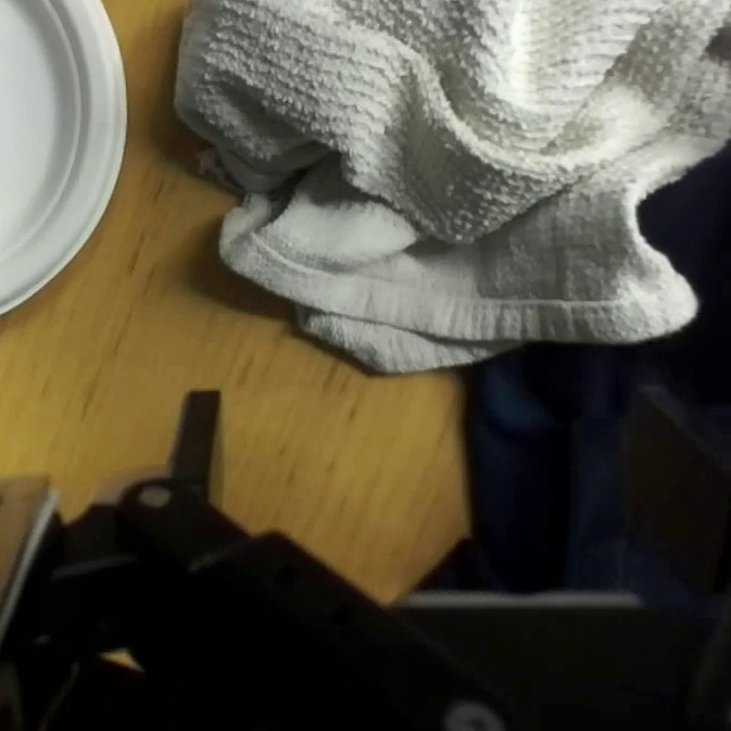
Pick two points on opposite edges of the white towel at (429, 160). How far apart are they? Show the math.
Physical size: about 16.2 cm
Edge pixels: (222, 160), (698, 160)
Size in the image = 698 - 222 = 476 px
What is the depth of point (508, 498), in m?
0.311
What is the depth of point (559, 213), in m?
0.258
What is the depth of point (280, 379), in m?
0.326
